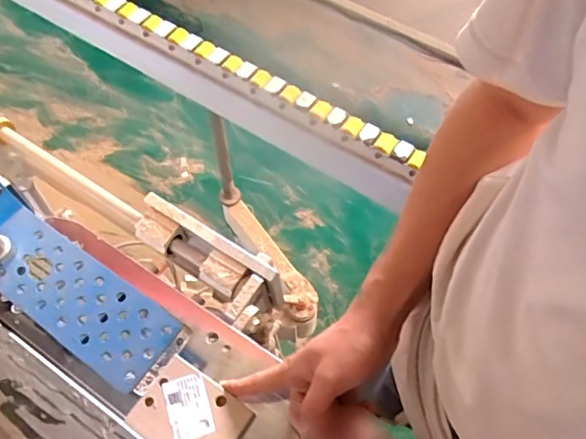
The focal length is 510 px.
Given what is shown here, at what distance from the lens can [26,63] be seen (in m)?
1.96

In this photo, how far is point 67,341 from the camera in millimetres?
476

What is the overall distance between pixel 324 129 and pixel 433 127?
1.21 meters

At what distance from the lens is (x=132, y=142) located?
1749 millimetres

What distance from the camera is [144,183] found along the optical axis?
1684 millimetres

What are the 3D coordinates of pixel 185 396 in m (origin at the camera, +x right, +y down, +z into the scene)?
(-0.106, 0.174, 0.500)

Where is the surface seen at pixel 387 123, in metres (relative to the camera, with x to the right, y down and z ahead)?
(0.338, -0.341, 1.848)

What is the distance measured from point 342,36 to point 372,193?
51.24 inches

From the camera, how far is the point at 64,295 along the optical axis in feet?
1.64

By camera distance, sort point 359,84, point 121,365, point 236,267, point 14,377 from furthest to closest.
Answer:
point 359,84
point 236,267
point 14,377
point 121,365

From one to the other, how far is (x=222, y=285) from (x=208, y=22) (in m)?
1.60

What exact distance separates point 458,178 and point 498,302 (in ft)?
0.46

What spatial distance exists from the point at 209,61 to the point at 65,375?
454 millimetres

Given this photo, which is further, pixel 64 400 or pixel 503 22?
pixel 64 400

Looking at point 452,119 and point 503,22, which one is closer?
point 503,22

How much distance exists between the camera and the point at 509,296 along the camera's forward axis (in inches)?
13.45

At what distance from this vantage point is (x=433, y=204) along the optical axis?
46.4 cm

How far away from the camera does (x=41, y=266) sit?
516 mm

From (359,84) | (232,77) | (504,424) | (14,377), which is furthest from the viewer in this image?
(359,84)

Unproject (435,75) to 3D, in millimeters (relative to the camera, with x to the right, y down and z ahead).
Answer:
(505, -511, 1846)

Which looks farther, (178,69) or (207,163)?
(207,163)

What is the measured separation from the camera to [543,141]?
32.9 centimetres
